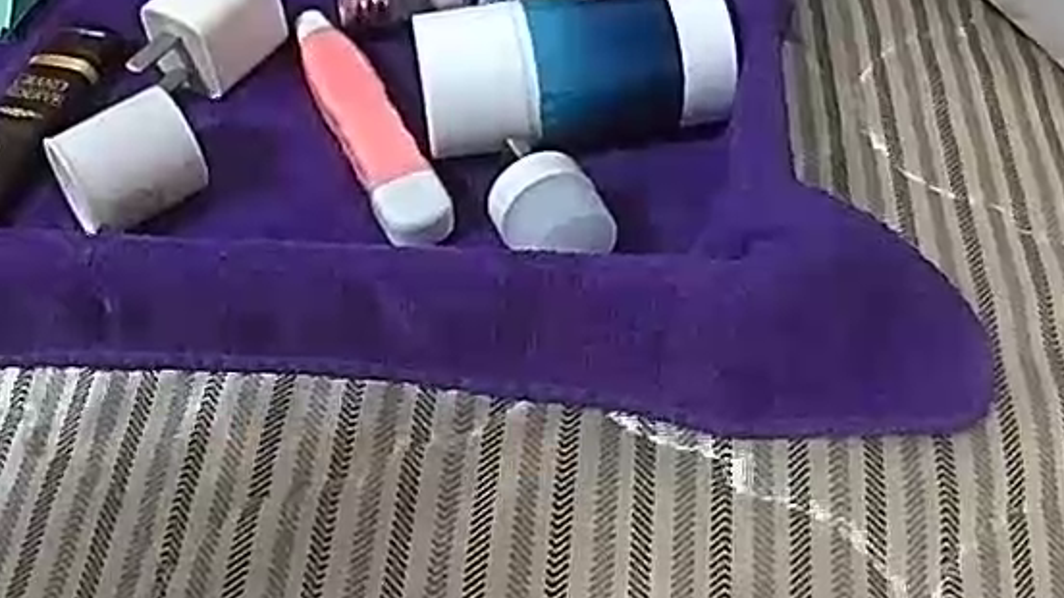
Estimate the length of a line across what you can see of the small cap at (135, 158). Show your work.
True size ≈ 3.4 cm
Endpoints: (63, 195), (191, 131)
Apparent size = √((191 - 63)² + (195 - 131)²) = 143 px
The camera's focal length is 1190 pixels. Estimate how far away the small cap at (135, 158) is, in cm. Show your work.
Distance = focal length · true size / apparent size = 1190 · 3.4 / 143 = 28.3 cm
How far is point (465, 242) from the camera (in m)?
0.277
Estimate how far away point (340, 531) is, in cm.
23.9
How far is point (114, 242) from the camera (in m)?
0.244
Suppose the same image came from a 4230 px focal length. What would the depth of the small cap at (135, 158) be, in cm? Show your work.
Distance = focal length · true size / apparent size = 4230 · 3.4 / 143 = 100.6 cm
